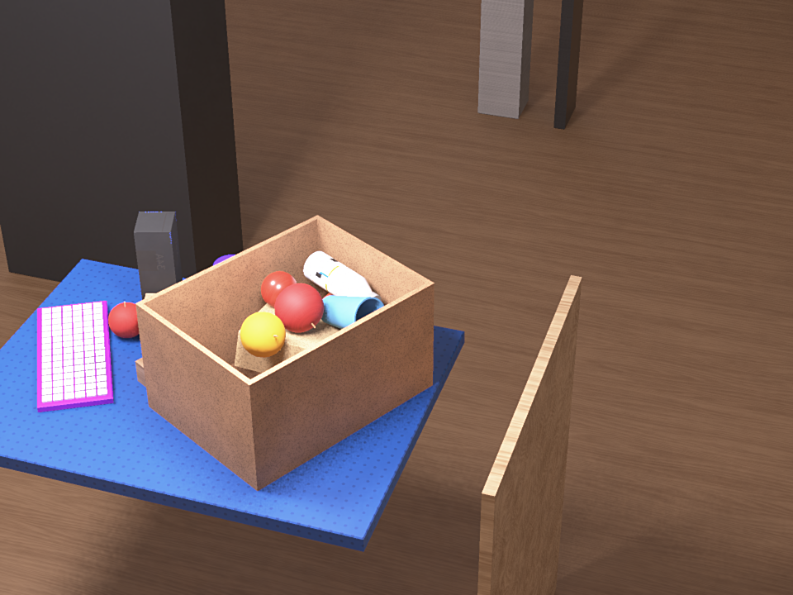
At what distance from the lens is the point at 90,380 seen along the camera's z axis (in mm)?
2612

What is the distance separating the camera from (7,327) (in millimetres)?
3829

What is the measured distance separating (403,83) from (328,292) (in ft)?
7.63

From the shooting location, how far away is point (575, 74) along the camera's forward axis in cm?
468.7

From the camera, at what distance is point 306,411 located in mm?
2403

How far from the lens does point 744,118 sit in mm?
4744

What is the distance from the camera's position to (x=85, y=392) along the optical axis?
2590mm

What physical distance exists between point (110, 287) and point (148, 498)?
0.60 meters

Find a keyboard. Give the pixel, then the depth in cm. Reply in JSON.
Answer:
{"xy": [73, 357], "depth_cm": 267.2}

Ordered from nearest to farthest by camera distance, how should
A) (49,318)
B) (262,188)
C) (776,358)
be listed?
(49,318)
(776,358)
(262,188)

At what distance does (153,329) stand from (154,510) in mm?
935

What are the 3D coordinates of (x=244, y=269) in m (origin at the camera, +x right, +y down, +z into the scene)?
(-0.267, -0.048, 2.589)

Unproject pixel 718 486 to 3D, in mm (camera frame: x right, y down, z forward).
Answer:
(724, 424, 3327)

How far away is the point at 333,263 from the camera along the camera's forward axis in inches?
102.99

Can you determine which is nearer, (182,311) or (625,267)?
(182,311)

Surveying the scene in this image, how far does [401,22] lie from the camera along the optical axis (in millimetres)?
5346

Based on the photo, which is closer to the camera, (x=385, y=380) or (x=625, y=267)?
(x=385, y=380)

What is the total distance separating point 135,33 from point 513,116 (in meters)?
1.61
